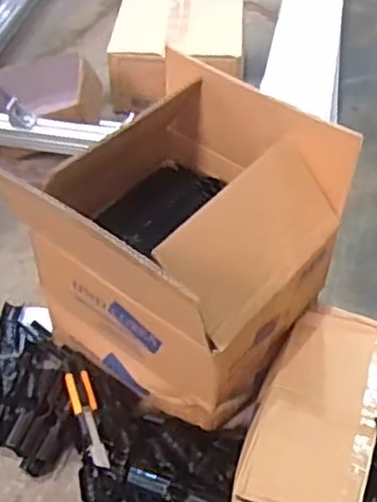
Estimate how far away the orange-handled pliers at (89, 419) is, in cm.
94.8
